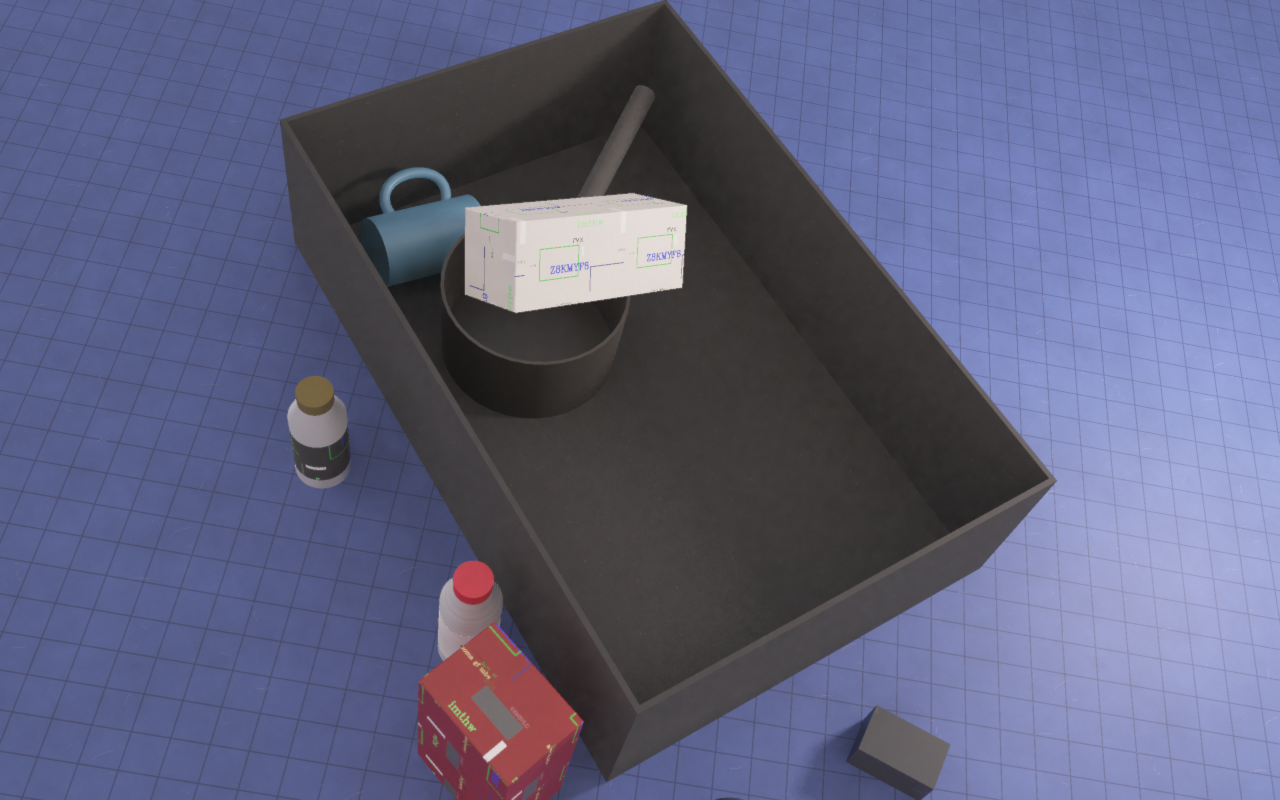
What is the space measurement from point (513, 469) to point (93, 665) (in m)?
0.378

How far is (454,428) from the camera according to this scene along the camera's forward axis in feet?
3.349

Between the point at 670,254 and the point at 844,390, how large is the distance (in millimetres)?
253

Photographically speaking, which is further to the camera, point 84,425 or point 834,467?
point 834,467

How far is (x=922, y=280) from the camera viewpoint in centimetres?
136.1

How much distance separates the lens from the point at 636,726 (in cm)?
92.6

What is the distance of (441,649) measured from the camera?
1055 millimetres

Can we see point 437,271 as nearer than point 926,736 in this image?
No

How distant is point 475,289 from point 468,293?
0.011 metres

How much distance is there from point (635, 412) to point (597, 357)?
91 millimetres

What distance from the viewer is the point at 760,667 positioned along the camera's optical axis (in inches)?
39.38

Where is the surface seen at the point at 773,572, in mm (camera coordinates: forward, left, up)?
(1154, -118, -153)

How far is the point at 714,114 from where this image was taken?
127.5cm

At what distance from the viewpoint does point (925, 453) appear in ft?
3.892

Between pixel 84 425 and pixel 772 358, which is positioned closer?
pixel 84 425

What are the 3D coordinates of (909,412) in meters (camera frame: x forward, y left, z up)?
(1.183, -0.245, -0.011)

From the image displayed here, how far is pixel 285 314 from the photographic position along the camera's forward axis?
48.19 inches
